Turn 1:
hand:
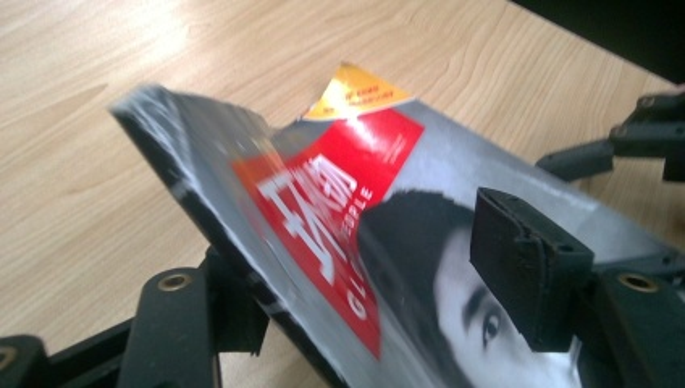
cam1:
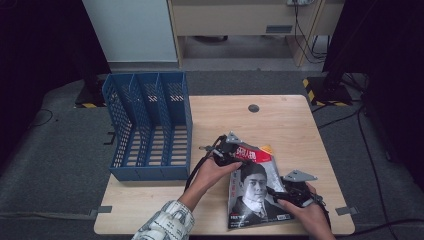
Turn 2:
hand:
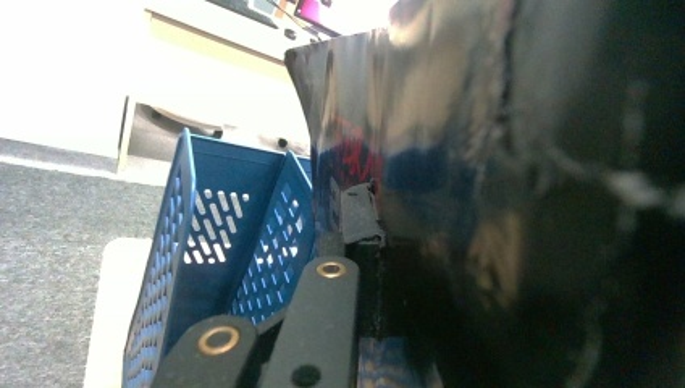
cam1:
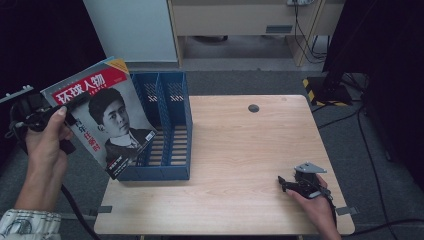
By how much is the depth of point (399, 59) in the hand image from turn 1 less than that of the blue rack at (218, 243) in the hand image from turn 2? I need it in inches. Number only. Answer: 2.4
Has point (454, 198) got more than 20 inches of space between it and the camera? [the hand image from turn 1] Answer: No.
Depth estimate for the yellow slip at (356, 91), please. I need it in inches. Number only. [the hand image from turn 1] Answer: 8.4
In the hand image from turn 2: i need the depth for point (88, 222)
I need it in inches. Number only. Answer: 47.7
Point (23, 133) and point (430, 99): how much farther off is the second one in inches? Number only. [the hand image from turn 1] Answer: 2.4
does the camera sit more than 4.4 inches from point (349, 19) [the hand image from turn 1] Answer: Yes.
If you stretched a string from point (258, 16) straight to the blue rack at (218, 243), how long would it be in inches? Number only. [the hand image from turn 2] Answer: 62.0
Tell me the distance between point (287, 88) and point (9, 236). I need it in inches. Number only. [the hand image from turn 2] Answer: 43.2
